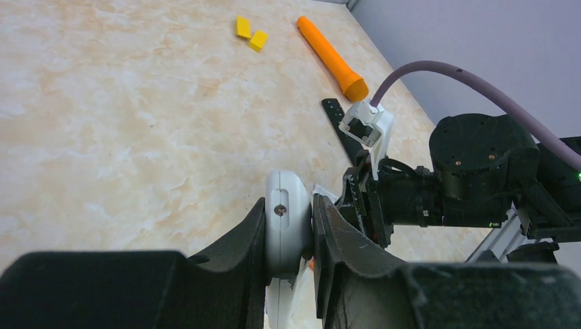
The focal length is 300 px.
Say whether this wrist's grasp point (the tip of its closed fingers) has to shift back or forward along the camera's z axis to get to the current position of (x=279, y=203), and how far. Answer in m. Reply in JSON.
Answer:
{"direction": "back", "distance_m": 0.026}

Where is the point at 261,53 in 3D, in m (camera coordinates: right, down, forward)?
(-0.065, -0.211, 0.562)

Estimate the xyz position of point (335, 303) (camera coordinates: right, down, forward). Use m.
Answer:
(0.012, 0.040, 0.085)

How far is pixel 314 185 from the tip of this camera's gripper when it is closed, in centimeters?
31.5

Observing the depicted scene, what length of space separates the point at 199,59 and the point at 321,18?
402 millimetres

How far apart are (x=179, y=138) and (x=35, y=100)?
0.516ft

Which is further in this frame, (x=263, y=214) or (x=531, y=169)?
(x=531, y=169)

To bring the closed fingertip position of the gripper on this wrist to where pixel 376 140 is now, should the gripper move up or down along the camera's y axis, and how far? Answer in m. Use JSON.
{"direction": "up", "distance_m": 0.043}

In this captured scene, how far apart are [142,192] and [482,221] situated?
0.35 metres

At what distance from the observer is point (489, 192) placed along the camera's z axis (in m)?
0.24

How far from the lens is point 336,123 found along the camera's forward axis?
0.55 meters

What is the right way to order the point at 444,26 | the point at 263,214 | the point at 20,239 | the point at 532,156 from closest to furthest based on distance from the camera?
the point at 263,214 → the point at 532,156 → the point at 20,239 → the point at 444,26

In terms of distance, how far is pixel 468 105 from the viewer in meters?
0.72

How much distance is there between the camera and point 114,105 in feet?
1.22

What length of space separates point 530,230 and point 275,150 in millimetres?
324

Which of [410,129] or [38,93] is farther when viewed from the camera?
[410,129]

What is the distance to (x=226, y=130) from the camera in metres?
0.43

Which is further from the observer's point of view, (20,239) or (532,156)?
(20,239)

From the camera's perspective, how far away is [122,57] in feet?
1.35

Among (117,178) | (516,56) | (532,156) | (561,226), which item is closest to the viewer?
(532,156)

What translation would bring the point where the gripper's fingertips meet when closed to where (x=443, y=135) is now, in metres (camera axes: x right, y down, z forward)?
(0.120, -0.043, 0.090)

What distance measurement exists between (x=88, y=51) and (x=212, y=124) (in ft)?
0.61

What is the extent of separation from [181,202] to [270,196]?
262 millimetres

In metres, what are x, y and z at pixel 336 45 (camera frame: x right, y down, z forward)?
(0.098, -0.287, 0.714)

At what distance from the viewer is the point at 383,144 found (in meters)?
0.30

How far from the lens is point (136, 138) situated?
0.36 metres

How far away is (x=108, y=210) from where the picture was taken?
312 mm
